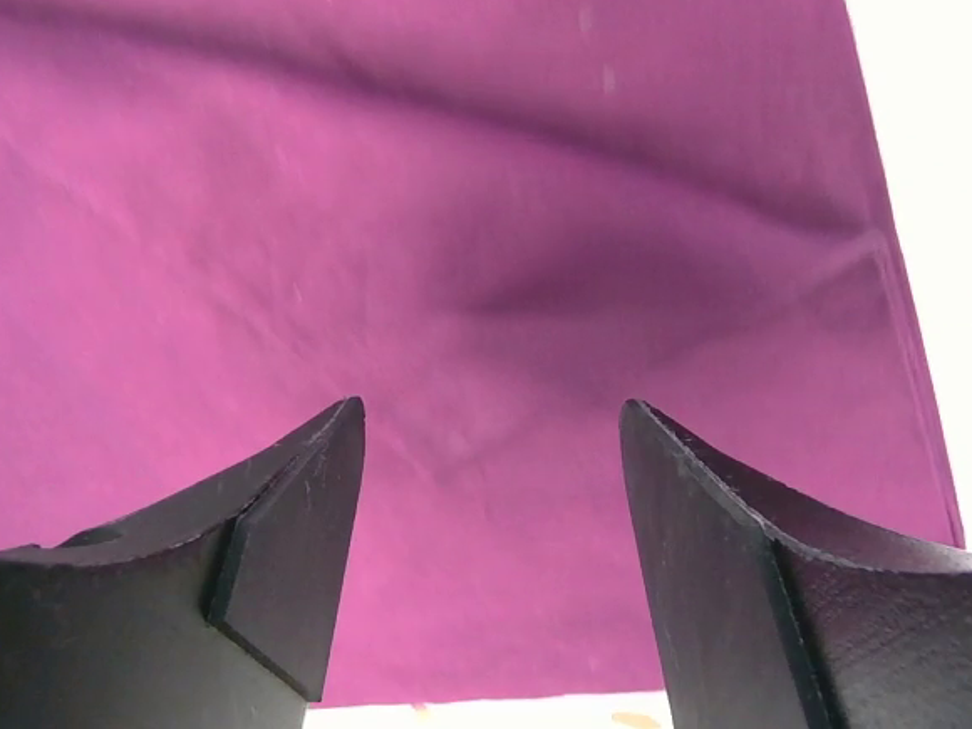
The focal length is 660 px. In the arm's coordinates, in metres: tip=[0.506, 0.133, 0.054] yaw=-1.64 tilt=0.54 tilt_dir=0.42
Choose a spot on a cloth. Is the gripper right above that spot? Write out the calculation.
Cloth: pixel (496, 183)
Where the gripper would land: (530, 351)
Gap right in the picture ≈ -0.008 m
Gap up in the picture ≈ 0.047 m
Picture right, in the arm's axes = (cos(yaw), sin(yaw)) = (cos(-1.64), sin(-1.64)) = (-0.069, -0.998)
Picture up, in the arm's axes = (-sin(yaw), cos(yaw)) = (0.998, -0.069)
Move = gap right · picture right + gap up · picture up = -0.008 · (-0.069, -0.998) + 0.047 · (0.998, -0.069) = (0.047, 0.005) m
Target = tip + move = (0.506, 0.133) + (0.047, 0.005) = (0.553, 0.138) m
Distance to move = √(0.047² + 0.005²) = 0.047 m
Lined up (within 0.02 m)? 0.047 ≥ 0.02, so no
